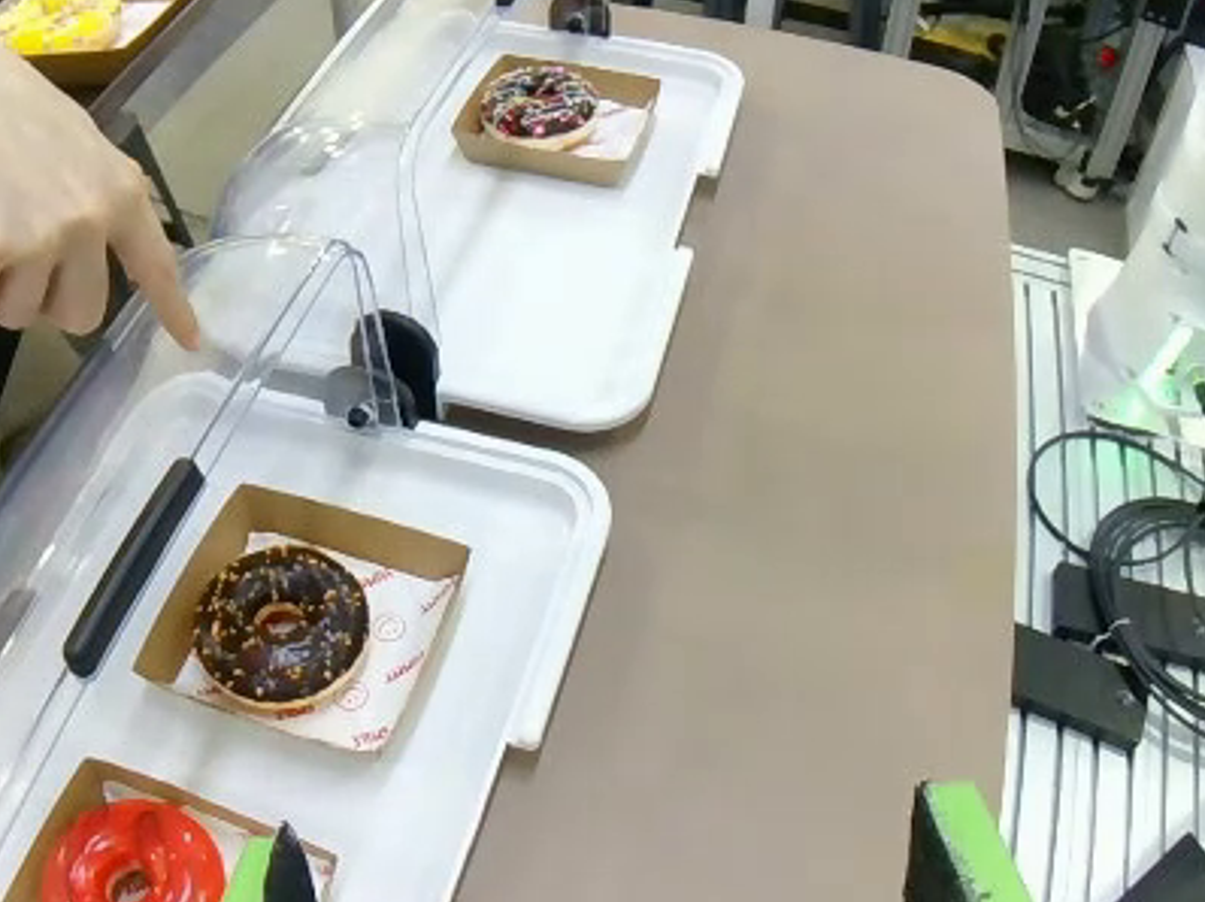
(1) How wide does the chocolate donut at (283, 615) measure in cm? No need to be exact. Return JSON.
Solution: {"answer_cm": 9}
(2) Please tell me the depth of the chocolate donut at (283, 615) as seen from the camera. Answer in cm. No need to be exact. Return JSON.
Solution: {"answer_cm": 56}
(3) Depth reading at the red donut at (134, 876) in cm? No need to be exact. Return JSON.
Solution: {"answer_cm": 48}
